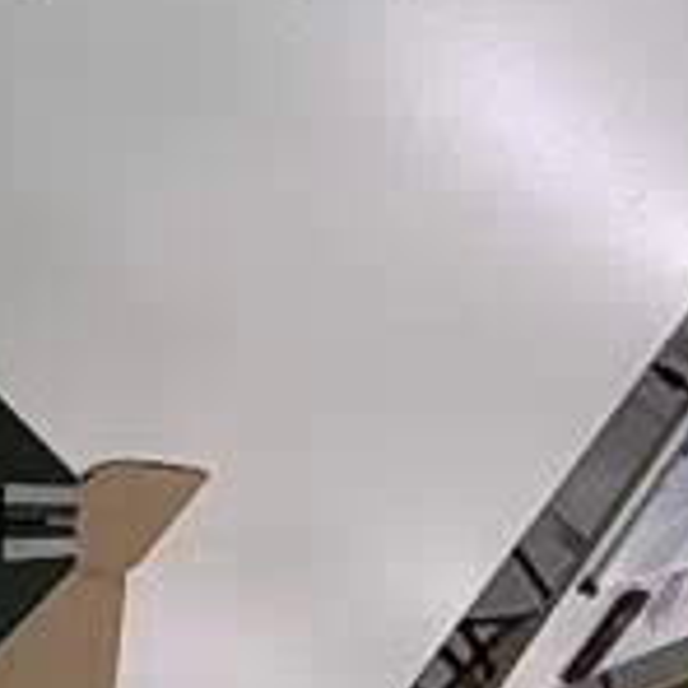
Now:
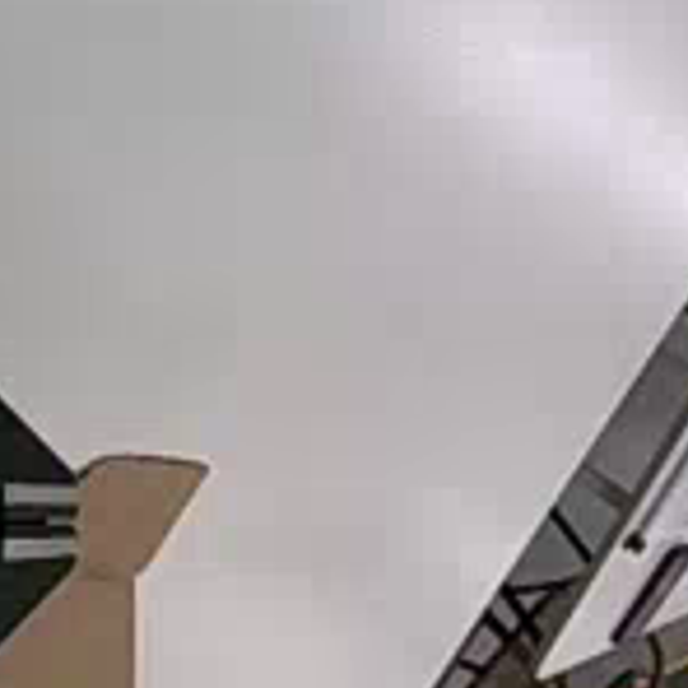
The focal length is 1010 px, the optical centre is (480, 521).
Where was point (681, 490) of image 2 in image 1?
[636, 537]
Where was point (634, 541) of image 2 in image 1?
[588, 585]
